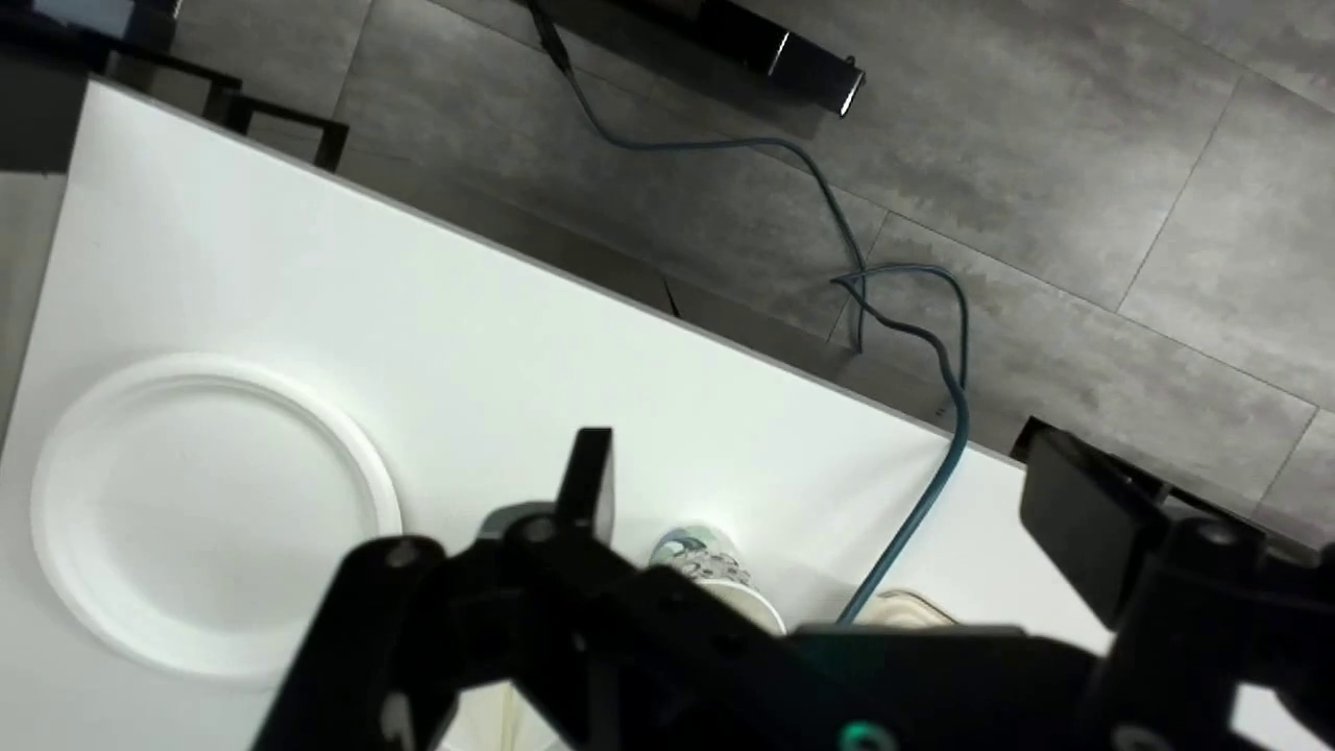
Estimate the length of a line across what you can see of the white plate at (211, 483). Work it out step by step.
Physical size ≈ 21.5 cm
Edge pixels: (98, 635), (302, 388)
Size in the image = √((302 − 98)² + (635 − 388)²) = 320 px
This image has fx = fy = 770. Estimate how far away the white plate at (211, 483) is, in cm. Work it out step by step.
Distance = focal length × physical size / size in the image = 770 × 21.5 / 320 = 51.7 cm
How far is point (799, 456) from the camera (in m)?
0.508
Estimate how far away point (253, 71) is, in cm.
124.8
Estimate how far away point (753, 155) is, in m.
1.289
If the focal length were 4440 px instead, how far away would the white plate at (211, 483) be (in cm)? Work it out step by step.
Distance = focal length × physical size / size in the image = 4440 × 21.5 / 320 = 298.3 cm
